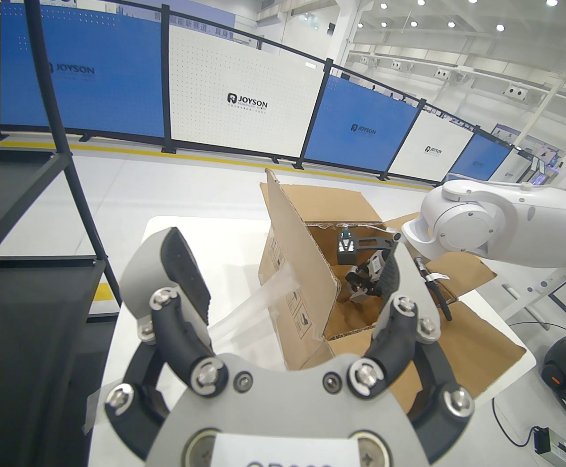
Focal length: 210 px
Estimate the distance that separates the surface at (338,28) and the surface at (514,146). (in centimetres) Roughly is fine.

386 cm

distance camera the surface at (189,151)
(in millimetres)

2221 mm

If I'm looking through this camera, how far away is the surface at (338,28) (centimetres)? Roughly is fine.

342 cm

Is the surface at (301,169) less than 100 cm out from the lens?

No

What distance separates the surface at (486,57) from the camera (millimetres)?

3637 mm

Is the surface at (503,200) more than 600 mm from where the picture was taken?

No

